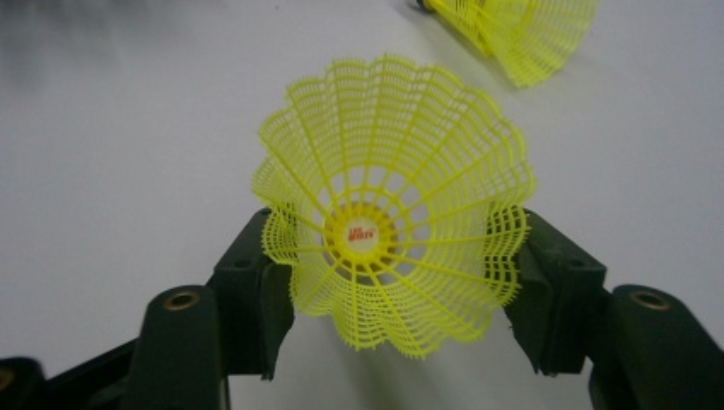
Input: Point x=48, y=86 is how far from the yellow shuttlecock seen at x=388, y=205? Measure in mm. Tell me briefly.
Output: Measured in 3D, the distance from the yellow shuttlecock seen at x=388, y=205 to point x=48, y=86 is 210 mm.
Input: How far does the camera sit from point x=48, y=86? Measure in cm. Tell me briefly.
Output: In camera coordinates, point x=48, y=86 has a depth of 21.1 cm.
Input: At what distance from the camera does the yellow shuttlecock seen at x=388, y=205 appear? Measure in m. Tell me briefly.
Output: The yellow shuttlecock seen at x=388, y=205 sits 0.150 m from the camera.
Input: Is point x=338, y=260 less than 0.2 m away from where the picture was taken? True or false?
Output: True.
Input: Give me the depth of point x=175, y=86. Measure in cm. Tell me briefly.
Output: The range from the camera to point x=175, y=86 is 21.0 cm.
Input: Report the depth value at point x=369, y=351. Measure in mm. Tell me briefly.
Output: From the lens, point x=369, y=351 is about 131 mm away.
